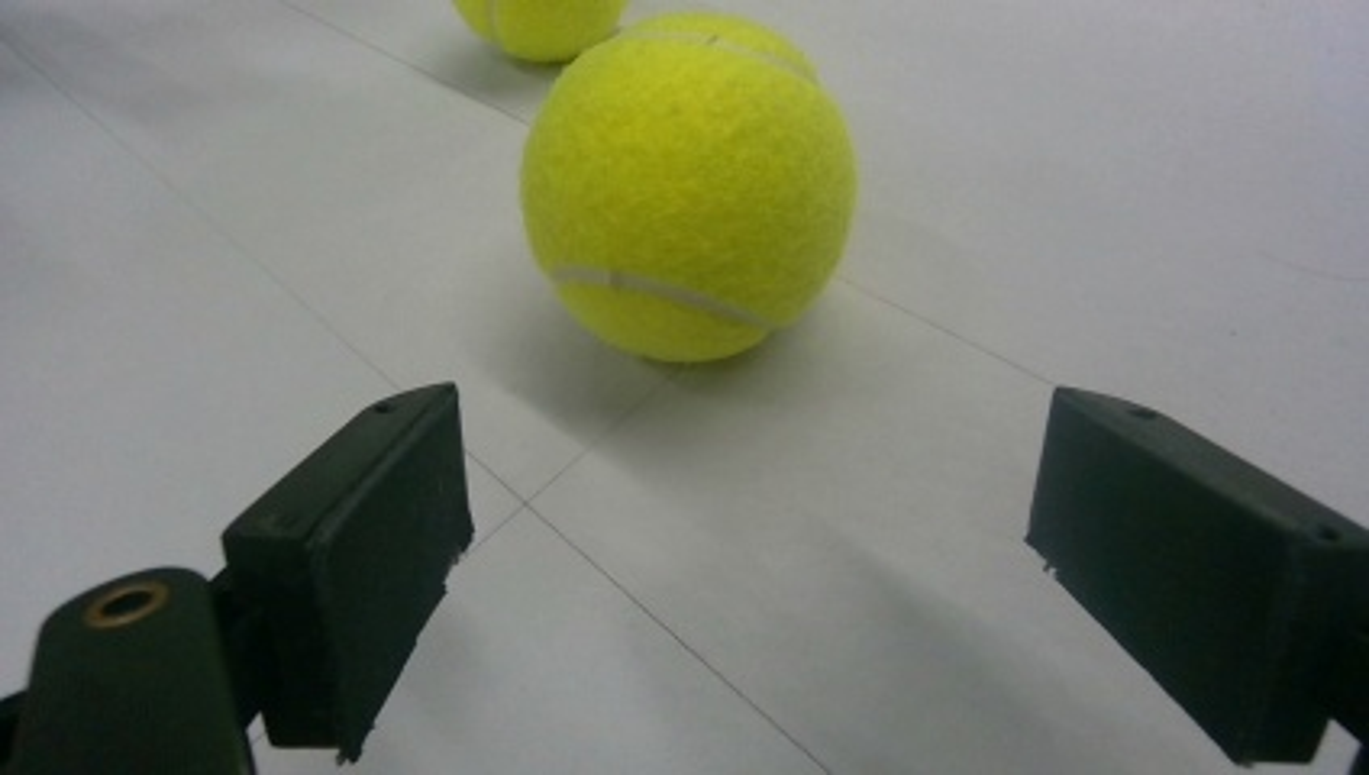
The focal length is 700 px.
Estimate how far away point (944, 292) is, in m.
0.169
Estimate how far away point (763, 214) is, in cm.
11.4
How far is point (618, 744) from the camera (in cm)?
11.0
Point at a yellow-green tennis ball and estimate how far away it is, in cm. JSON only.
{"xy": [692, 159], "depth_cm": 11.1}
